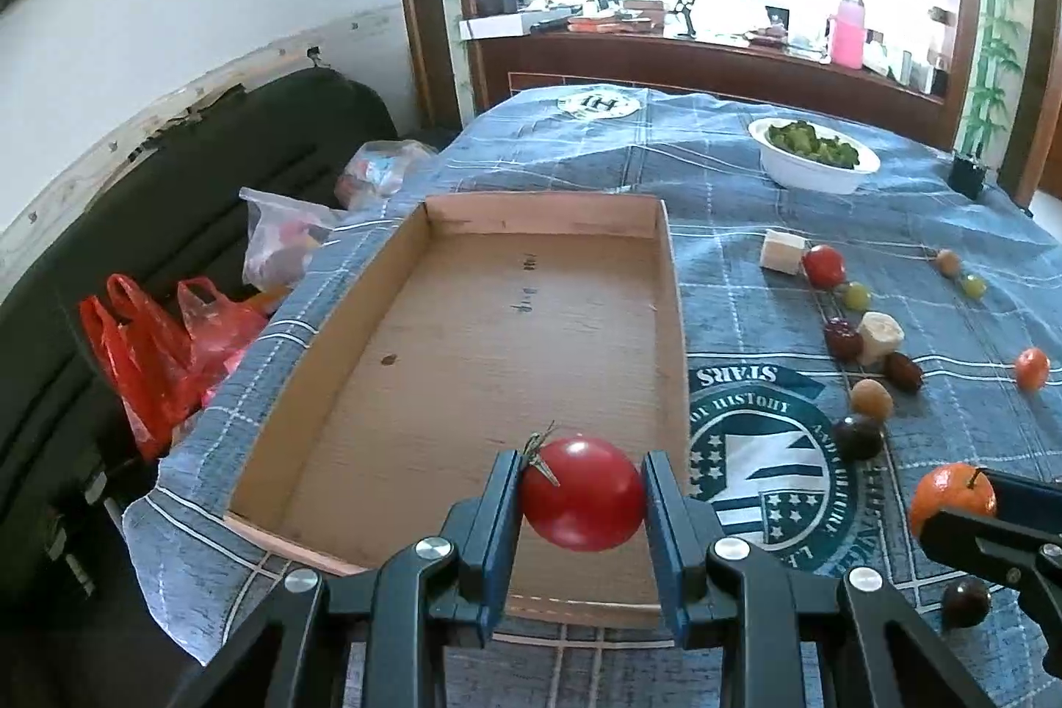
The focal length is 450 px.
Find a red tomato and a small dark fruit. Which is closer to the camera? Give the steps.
Red tomato: pixel (593, 510), depth ≈ 10.0 cm
Small dark fruit: pixel (854, 434), depth ≈ 19.9 cm
Compare the depths: 10.0 < 19.9
Answer: red tomato
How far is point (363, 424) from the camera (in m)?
0.232
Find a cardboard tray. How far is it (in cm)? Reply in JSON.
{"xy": [504, 315], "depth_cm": 29.3}
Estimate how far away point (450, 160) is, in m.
0.482
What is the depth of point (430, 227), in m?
0.364
